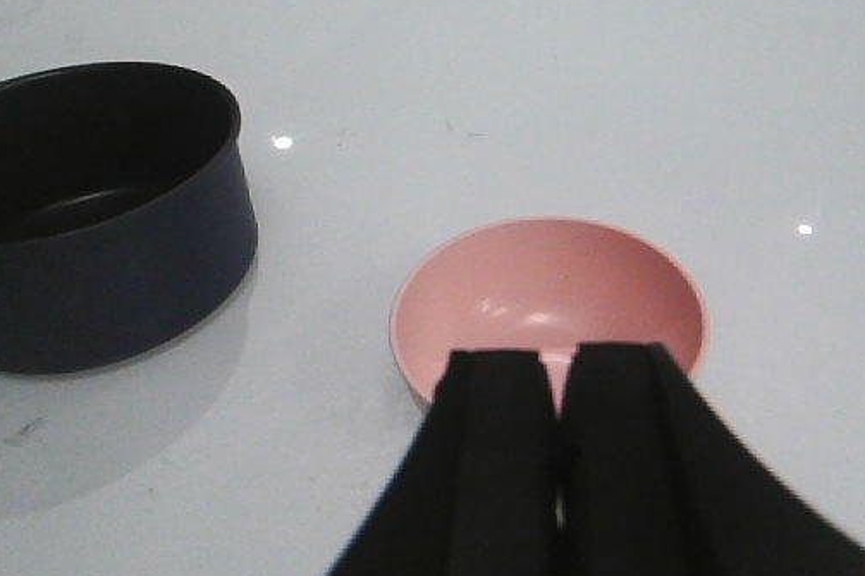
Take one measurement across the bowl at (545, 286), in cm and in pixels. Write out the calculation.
Actual span ≈ 13.0 cm
Opposite edges: (392, 310), (704, 310)
Span in the image = 704 − 392 = 312 px
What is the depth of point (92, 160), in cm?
50.7
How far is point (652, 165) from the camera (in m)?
0.56
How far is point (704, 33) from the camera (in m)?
0.72
